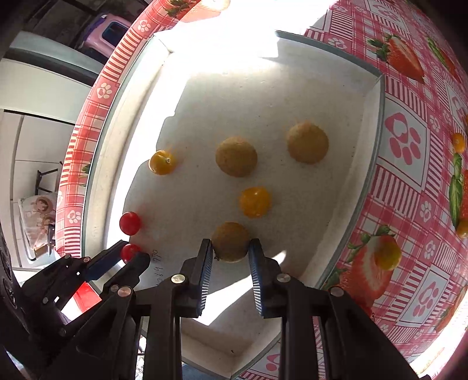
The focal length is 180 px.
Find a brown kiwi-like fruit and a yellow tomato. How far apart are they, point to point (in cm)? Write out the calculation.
Brown kiwi-like fruit: pixel (231, 238), depth ≈ 11.5 cm
Yellow tomato: pixel (256, 199), depth ≈ 11.2 cm
Gap in the image plane ≈ 2.9 cm
Depth gap = 11.5 - 11.2 = 0.3 cm
Distance = √(gap in the image plane² + depth gap²) = √(2.9² + 0.3²) = 2.9 cm
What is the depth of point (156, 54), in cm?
13.1
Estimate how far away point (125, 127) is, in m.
0.153
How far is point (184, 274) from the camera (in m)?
0.081
